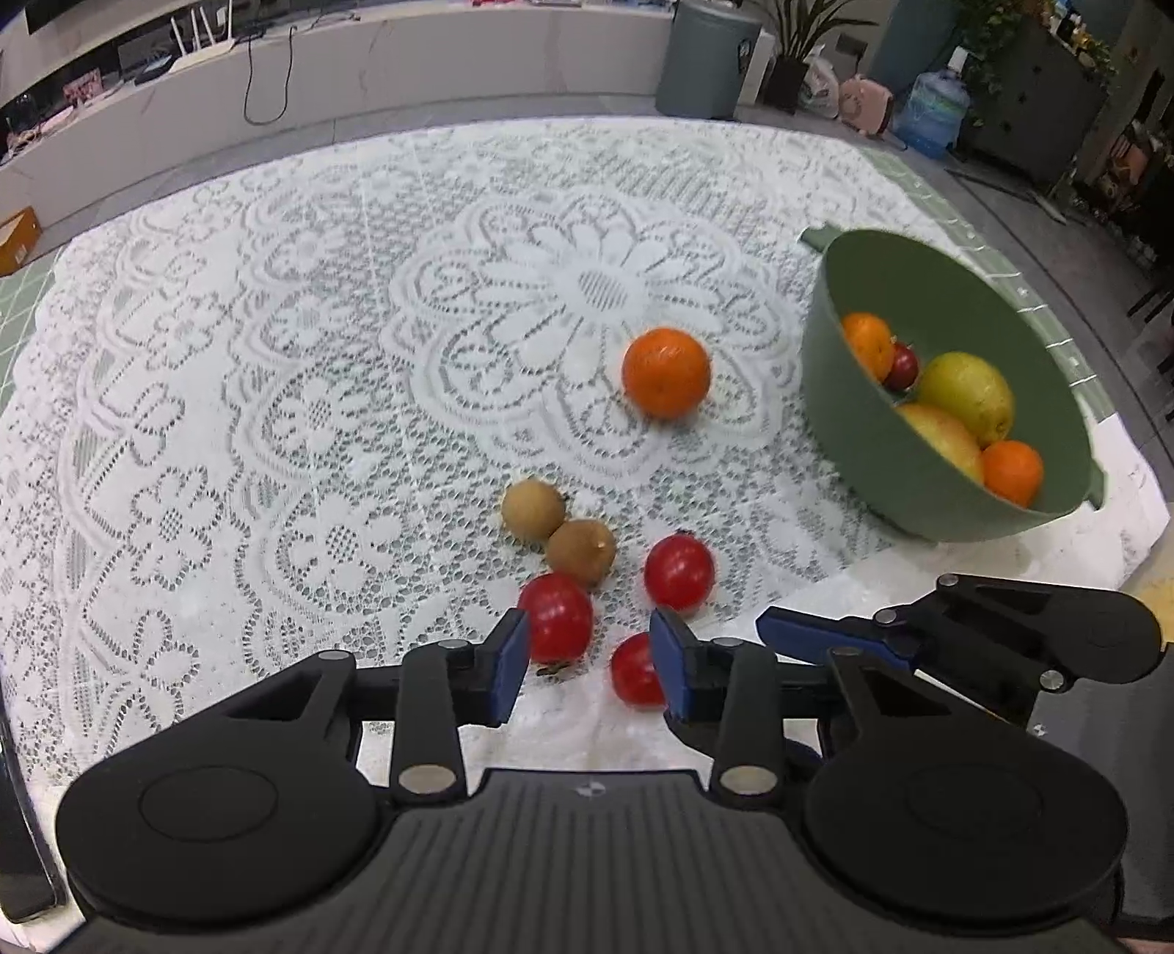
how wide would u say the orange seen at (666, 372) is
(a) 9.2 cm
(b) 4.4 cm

b

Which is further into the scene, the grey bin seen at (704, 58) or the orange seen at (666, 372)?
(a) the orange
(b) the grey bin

b

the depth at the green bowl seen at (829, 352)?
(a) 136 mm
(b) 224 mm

b

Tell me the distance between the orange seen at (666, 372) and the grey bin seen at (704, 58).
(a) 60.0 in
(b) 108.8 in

a

